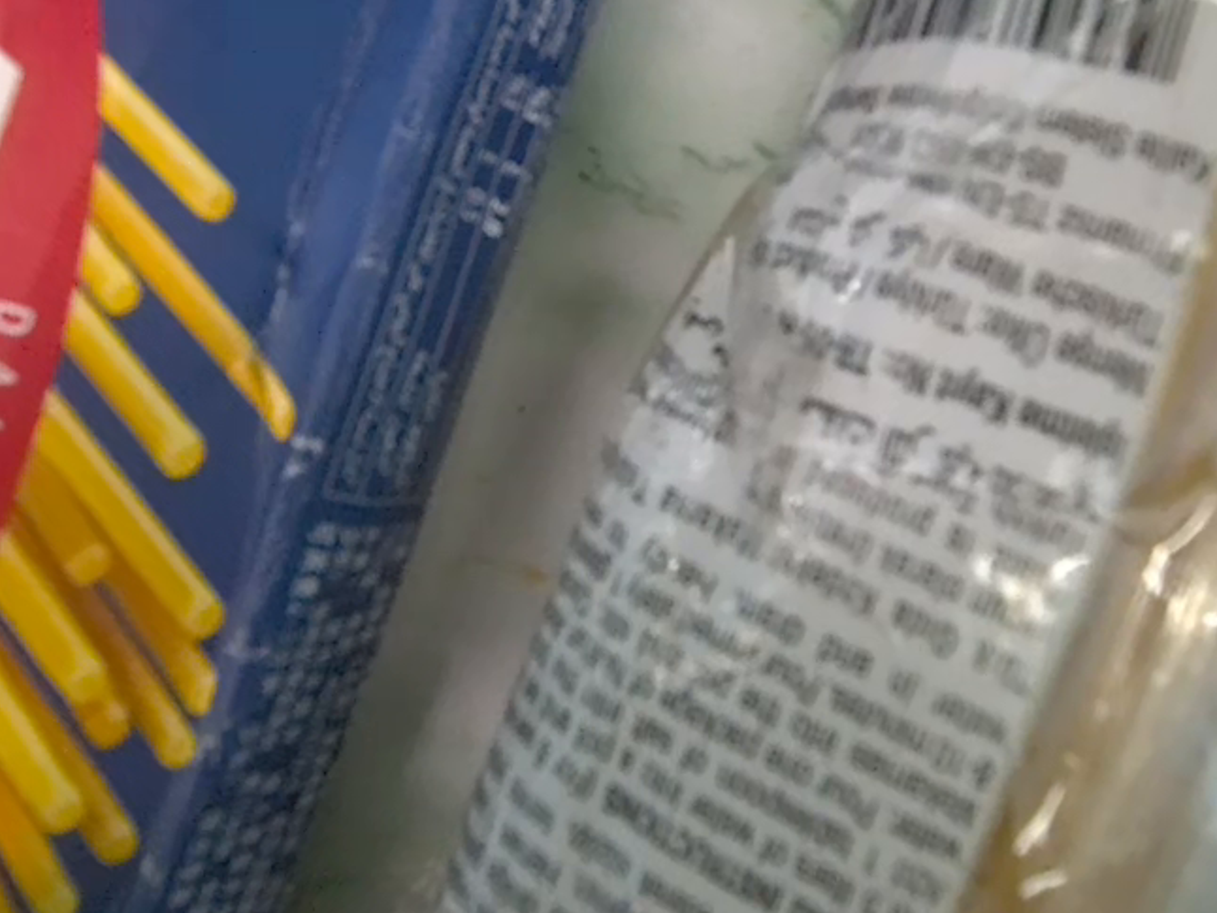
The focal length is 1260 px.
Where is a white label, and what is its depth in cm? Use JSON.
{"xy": [805, 629], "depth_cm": 9.0}
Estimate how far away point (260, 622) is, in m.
0.094
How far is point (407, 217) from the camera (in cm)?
9.4
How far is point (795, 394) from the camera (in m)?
0.092
